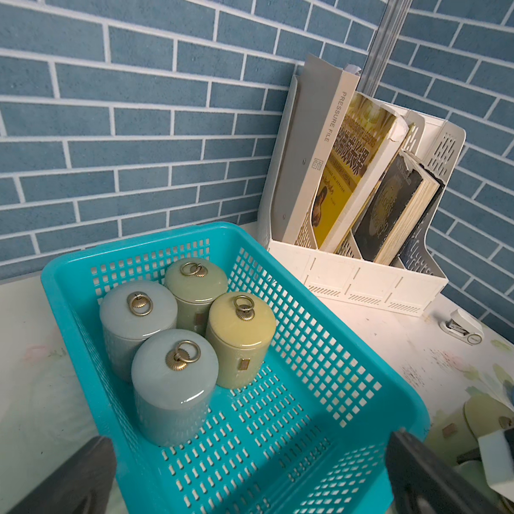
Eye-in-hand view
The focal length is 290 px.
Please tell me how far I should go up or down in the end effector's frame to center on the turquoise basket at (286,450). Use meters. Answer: Down: 0.225 meters
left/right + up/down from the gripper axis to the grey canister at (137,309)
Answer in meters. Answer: Left: 0.118 meters / down: 0.078 meters
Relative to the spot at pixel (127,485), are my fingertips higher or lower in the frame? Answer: Higher
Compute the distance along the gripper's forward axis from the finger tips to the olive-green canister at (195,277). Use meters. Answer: 0.254 meters
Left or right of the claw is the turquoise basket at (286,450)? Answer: Right
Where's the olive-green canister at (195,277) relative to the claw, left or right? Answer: Left
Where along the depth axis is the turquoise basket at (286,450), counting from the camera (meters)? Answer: 0.326 meters
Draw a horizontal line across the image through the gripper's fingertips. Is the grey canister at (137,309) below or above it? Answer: Above
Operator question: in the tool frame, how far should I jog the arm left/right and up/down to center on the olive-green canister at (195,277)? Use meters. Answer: Left: 0.068 meters / down: 0.075 meters
